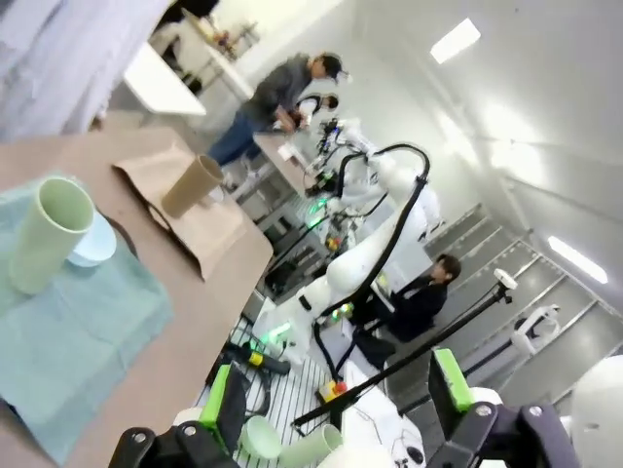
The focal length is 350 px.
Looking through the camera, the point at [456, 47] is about 2.96m away.
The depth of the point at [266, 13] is 4.38m.
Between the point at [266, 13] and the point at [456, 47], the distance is 2.88m.
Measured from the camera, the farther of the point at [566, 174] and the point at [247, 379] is the point at [566, 174].
